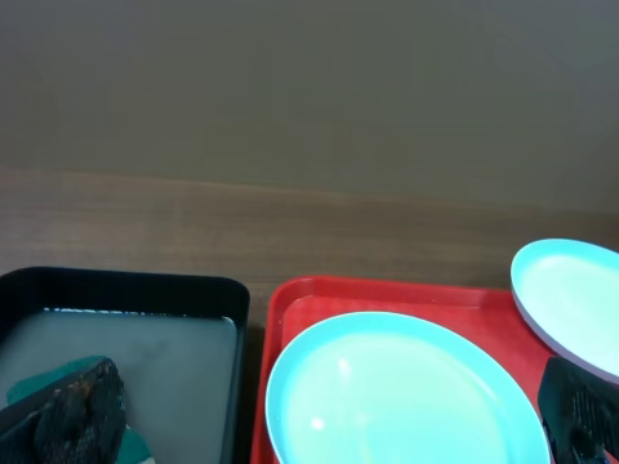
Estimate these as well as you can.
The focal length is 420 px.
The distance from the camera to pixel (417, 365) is 13.2 inches.
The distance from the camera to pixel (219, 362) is 12.5 inches.
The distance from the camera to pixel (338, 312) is 15.1 inches.
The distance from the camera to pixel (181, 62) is 20.4 inches.
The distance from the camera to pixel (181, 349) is 12.7 inches.
